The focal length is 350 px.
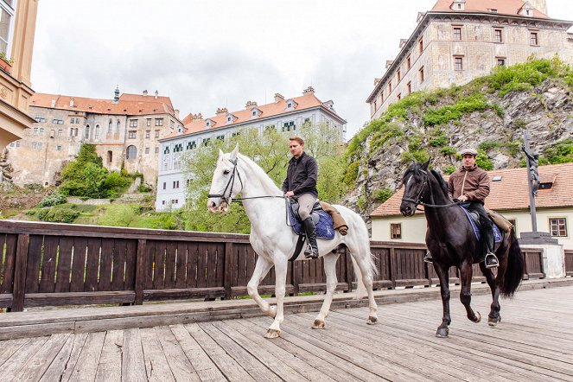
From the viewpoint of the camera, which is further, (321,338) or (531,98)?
(531,98)

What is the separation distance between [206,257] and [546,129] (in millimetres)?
38142

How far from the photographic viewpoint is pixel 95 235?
5.44 meters

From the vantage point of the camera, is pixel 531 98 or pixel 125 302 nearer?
pixel 125 302

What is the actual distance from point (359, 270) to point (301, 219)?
5.30ft

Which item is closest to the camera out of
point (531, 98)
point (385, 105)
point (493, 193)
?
point (493, 193)

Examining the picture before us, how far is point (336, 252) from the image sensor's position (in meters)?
5.82

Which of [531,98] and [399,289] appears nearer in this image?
[399,289]

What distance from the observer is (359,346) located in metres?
3.80

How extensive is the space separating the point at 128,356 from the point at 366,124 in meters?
42.3

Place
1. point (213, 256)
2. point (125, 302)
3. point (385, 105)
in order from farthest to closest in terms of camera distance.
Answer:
point (385, 105), point (213, 256), point (125, 302)

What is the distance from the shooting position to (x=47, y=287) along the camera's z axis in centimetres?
498

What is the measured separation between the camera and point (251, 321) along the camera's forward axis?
5.26 meters

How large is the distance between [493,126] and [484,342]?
38.0m

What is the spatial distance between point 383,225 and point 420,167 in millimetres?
26761

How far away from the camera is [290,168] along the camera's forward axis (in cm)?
543

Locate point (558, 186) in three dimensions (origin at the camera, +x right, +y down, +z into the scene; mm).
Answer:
(19282, -337, 24844)

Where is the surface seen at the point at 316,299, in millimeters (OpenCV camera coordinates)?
(554, 1987, 6426)

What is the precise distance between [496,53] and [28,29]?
4862 cm

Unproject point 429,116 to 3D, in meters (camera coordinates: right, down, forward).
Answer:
(15.63, -8.15, 38.22)

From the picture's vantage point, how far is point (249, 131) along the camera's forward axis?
30.5m

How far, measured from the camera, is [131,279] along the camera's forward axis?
570 centimetres

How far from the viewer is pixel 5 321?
384cm
